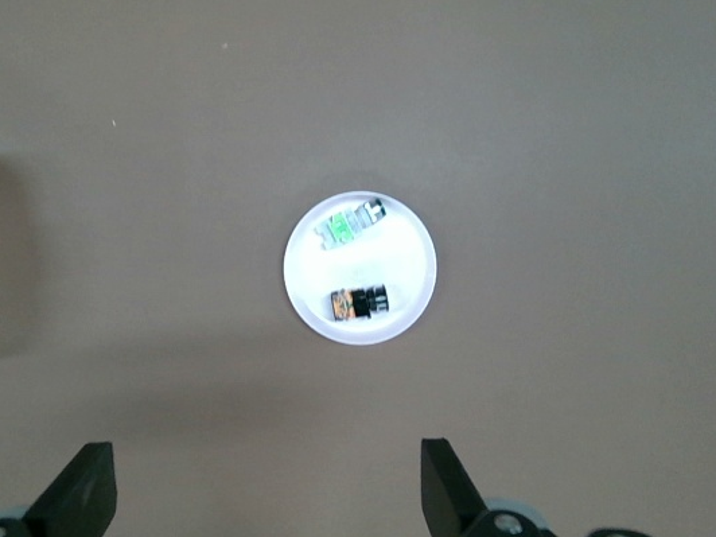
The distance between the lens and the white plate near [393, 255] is 0.642m.
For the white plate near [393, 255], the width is 0.183m.
